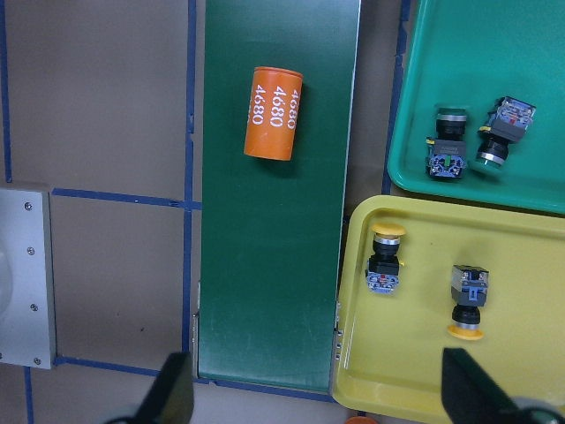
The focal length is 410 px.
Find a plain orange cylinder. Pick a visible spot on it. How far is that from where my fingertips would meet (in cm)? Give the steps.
Where the fingertips would meet: pixel (315, 362), depth: about 16.0 cm
Plain orange cylinder: pixel (275, 87), depth: about 37.1 cm
Forward = object depth - fingertip depth = 37.1 - 16.0 = 21.1 cm
Right of the fingertips: about -2.2 cm
Down from the fingertips: about -17.1 cm
Distance = sqrt(forward^2 + right^2 + down^2) = sqrt(21.1^2 + (-2.2)^2 + (-17.1)^2) = 27.2 cm
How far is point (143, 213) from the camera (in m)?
0.52
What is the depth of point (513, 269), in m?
0.47
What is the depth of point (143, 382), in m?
0.57
